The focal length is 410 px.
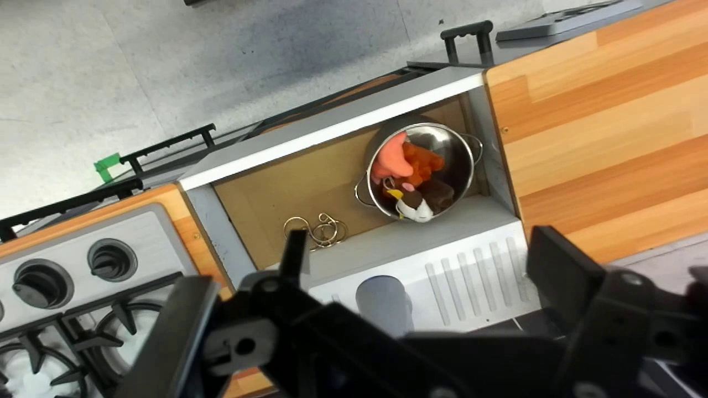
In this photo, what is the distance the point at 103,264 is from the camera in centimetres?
43.5

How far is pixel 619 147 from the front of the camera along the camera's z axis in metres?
0.406

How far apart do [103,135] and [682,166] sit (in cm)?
110.1

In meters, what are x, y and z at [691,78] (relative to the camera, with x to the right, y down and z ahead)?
(0.320, -0.114, 0.384)

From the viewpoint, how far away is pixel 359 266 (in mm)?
477

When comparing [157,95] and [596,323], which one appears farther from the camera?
[157,95]

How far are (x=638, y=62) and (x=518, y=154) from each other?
134mm

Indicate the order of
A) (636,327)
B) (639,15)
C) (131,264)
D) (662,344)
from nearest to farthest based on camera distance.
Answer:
1. (636,327)
2. (662,344)
3. (639,15)
4. (131,264)

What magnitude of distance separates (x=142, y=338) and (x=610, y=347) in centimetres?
49.8

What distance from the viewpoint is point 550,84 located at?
15.22 inches

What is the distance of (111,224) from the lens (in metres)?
0.425

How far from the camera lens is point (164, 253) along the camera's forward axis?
1.444 feet

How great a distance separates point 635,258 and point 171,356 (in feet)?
1.625

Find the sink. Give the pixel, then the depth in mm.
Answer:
[332,132], 428 mm

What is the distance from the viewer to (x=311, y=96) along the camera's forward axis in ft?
3.198

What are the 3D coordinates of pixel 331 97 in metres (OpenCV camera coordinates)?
(-0.047, -0.227, 0.907)

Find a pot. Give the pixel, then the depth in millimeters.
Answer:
[456,155], 464 millimeters

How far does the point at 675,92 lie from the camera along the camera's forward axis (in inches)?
15.29

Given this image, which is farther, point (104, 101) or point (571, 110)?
point (104, 101)
